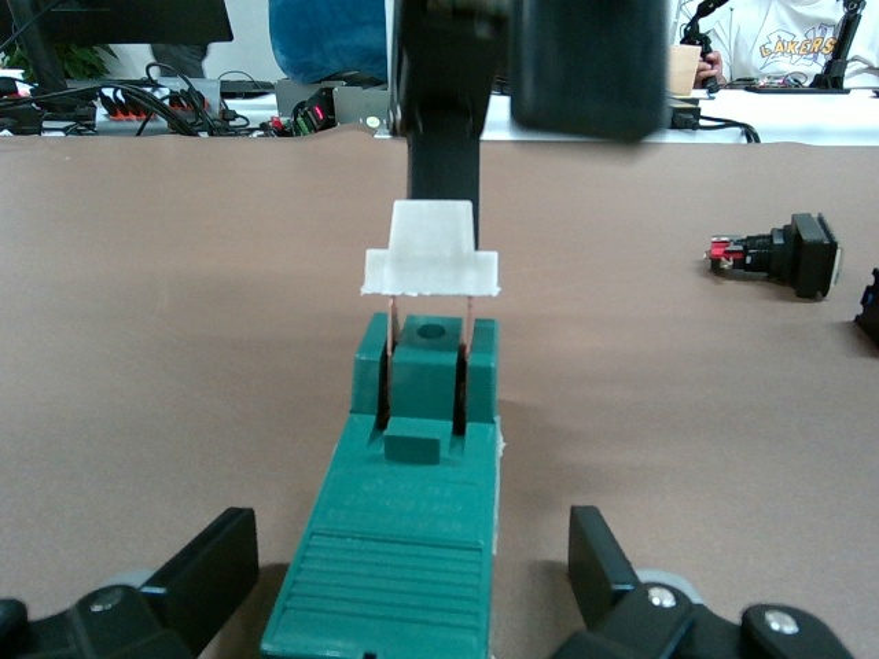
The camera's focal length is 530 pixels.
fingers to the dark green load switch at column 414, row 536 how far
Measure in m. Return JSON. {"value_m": 0.048}
